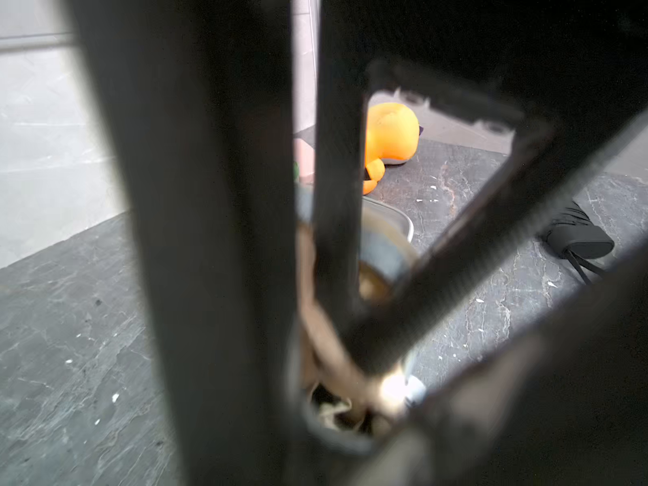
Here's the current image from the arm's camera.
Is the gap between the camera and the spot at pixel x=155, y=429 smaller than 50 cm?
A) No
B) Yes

B

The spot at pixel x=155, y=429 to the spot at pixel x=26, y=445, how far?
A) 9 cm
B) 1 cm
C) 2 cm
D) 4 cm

A

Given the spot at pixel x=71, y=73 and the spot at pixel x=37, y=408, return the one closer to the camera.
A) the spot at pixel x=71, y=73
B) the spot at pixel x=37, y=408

B

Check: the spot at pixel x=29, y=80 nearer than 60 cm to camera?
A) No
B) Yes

B

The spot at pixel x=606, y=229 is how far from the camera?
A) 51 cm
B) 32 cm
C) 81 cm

B

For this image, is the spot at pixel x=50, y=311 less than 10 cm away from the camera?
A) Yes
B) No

B

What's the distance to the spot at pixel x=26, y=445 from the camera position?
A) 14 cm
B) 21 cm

B

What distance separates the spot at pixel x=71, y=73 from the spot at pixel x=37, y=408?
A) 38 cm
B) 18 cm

A

